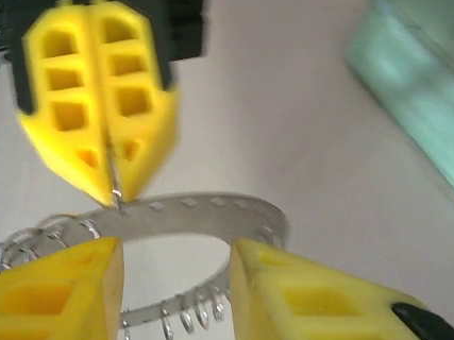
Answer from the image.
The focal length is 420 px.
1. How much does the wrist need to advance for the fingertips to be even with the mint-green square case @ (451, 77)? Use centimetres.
About 25.4 cm
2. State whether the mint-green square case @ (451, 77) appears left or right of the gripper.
Right
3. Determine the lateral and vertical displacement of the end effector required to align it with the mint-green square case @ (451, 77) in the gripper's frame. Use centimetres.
Right by 22.9 cm, down by 6.0 cm
